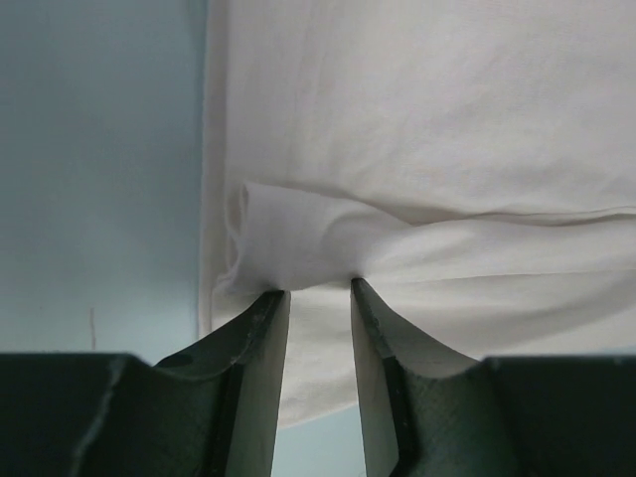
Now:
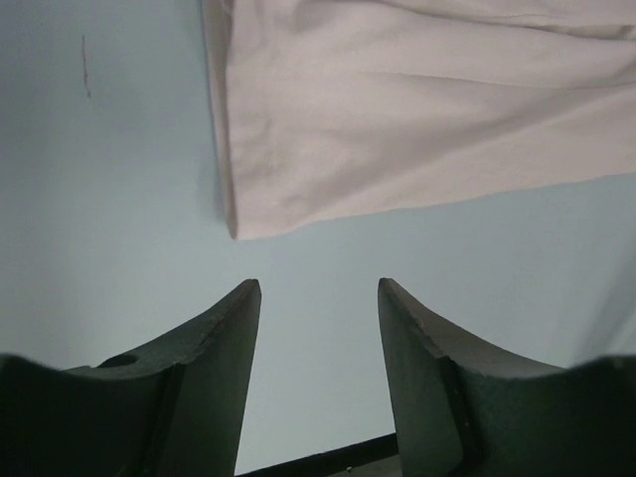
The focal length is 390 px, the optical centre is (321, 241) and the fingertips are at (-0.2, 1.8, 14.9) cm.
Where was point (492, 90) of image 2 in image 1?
[560, 282]
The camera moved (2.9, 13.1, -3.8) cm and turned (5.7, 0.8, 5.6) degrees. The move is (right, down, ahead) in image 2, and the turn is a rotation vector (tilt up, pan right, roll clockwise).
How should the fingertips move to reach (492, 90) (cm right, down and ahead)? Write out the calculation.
Same point in image 1: (560, 282)
Lens distortion: small
Corrected for the turn = (560, 282) rotated by (-5.7, -0.8, -5.6) degrees = (560, 298)
Shift in y = 298 - 90 = 208 px
Pixels from centre = 298 - 241 = 57 px
Depth = (focal length * move down - pixels from centre * move ahead) / shift = (390 * 13.1 - 57 * (-3.8)) / 208 = (5109 - (-216.6)) / 208 = 5325.6 / 208 = 25.6 cm
Right of the camera ~ 11.4 cm
Down from the camera ~ -10.0 cm
From the fingertips = (right, down, depth) - fingertips = (11.4, -10.0, 25.6) - (-0.2, 1.8, 14.9) = (11.6, -11.8, 10.7) cm
Is that point where the fingertips would close? no
